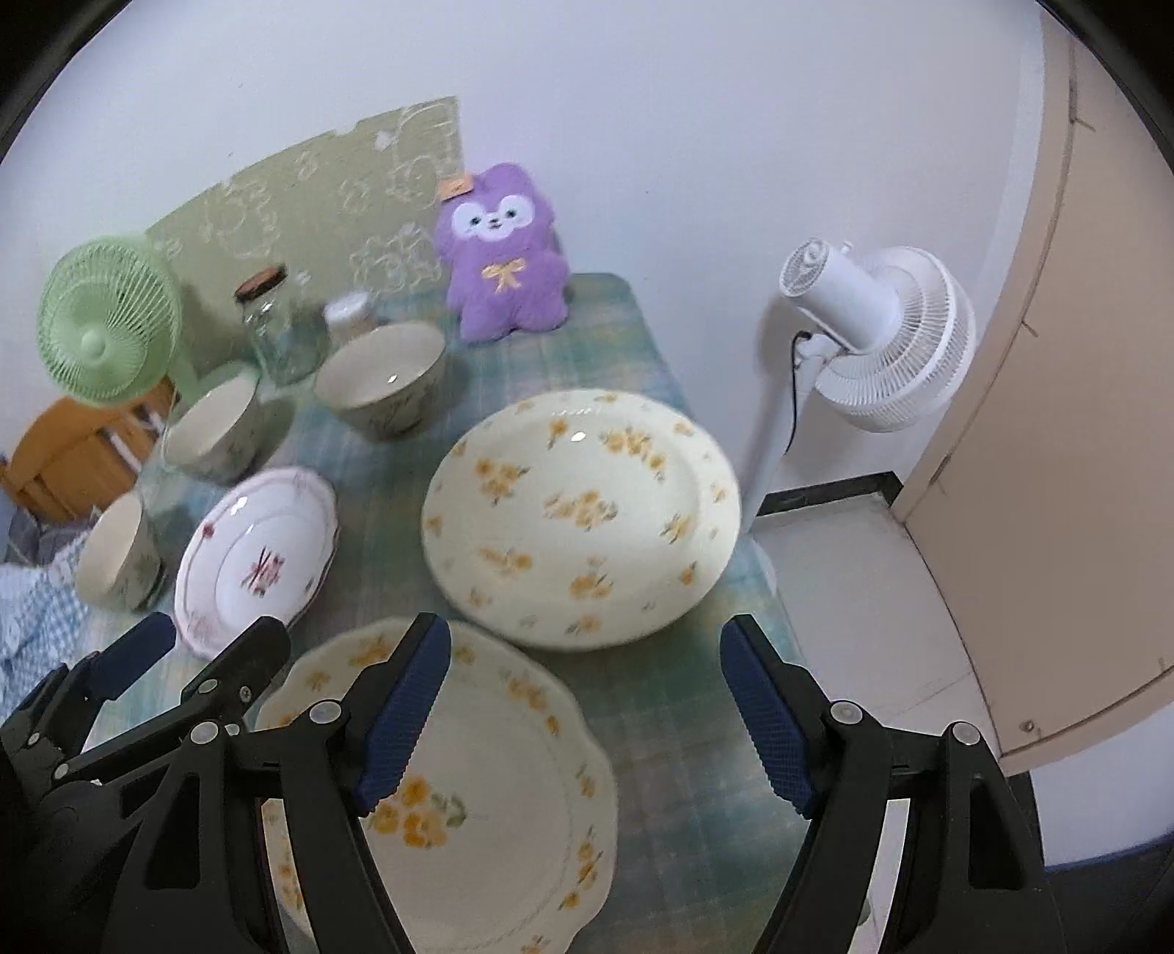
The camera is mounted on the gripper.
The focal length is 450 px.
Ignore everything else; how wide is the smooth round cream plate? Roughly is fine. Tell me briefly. That'd be about 20 centimeters.
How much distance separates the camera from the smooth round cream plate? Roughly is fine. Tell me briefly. Roughly 31 centimeters.
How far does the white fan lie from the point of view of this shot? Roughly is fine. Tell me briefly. 47 centimeters, roughly.
